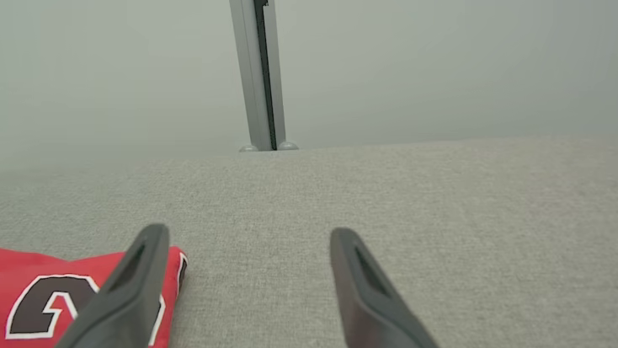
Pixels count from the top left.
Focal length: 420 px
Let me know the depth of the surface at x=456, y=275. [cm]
24.8 centimetres
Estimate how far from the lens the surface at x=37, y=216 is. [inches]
13.1 inches
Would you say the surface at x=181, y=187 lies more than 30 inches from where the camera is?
No
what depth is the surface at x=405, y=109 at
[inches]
27.5 inches
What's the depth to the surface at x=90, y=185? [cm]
38.6 centimetres
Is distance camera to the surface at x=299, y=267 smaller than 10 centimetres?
No
